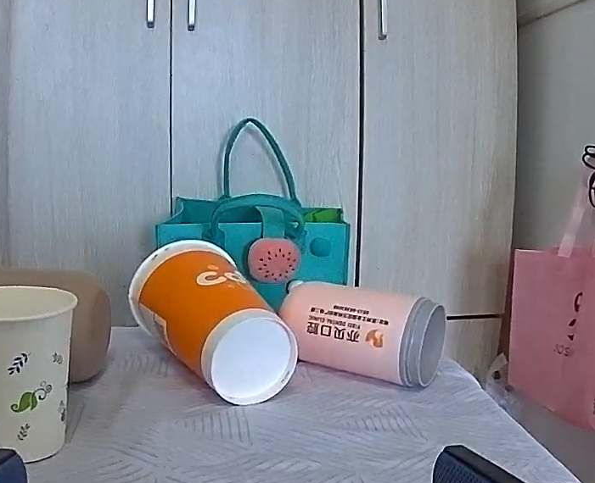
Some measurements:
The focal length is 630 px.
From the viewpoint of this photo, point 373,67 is 117.1 centimetres away.
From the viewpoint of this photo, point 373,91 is 117.8 centimetres away.
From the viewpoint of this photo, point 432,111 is 121.3 centimetres away.
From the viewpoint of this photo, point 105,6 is 103.8 centimetres away.
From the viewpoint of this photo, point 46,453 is 29.1 centimetres away.
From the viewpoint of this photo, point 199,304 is 40.0 centimetres away.
